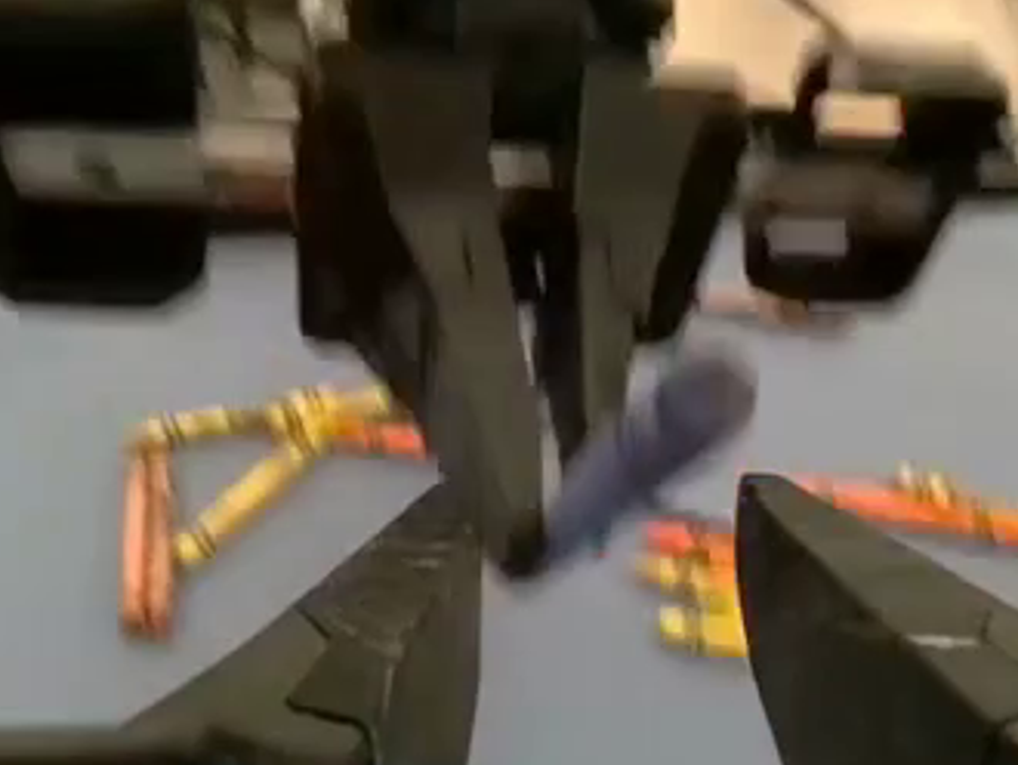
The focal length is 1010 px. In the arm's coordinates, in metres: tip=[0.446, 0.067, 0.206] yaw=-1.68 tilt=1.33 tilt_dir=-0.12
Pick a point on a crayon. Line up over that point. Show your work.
Crayon: at (643, 448)
Where the gripper would land: (599, 537)
Gap right in the picture ≈ 0.004 m
Gap up in the picture ≈ 0.000 m
Picture right, in the arm's axes = (cos(yaw), sin(yaw)) = (cos(-1.68), sin(-1.68)) = (-0.109, -0.994)
Picture up, in the arm's axes = (-sin(yaw), cos(yaw)) = (0.994, -0.109)
Move = gap right · picture right + gap up · picture up = 0.004 · (-0.109, -0.994) + 0.000 · (0.994, -0.109) = (0.000, -0.004) m
Target = tip + move = (0.446, 0.067) + (0.000, -0.004) = (0.446, 0.063) m
Distance to move = √(0.000² + (-0.004)²) = 0.004 m
Lined up before the move (within 0.02 m)? 0.004 < 0.02, so yes
